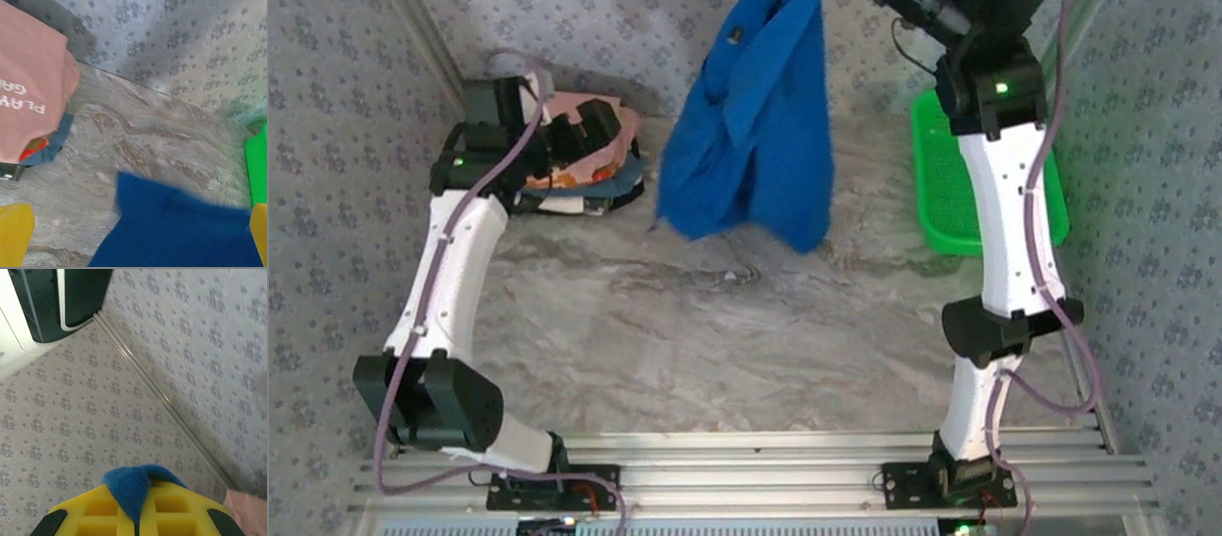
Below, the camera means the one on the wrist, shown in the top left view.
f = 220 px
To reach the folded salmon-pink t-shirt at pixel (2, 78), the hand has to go left.
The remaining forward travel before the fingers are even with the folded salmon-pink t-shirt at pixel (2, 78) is 7.5 inches.
